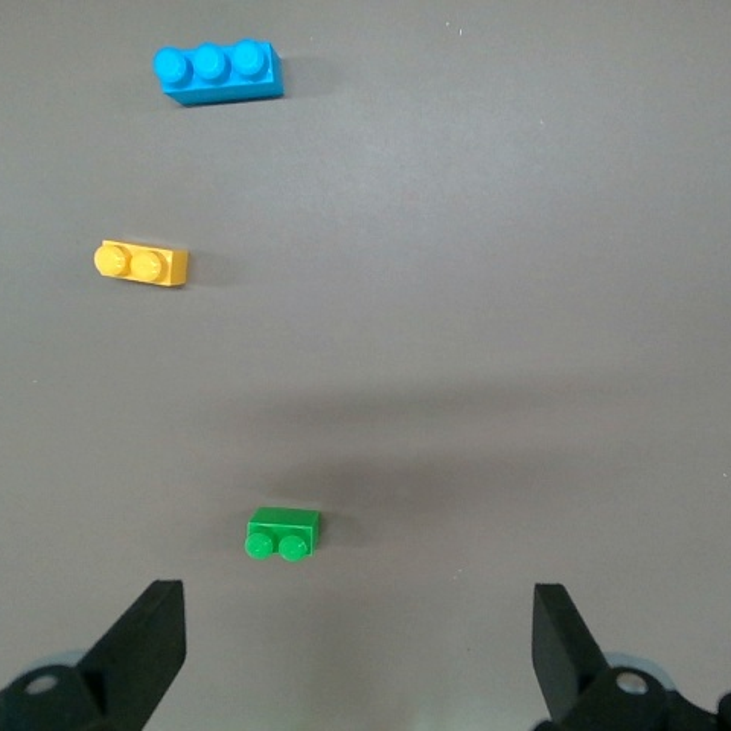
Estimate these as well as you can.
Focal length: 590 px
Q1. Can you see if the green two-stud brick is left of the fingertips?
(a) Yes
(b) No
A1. a

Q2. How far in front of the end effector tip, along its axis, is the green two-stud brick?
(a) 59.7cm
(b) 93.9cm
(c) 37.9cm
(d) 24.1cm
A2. c

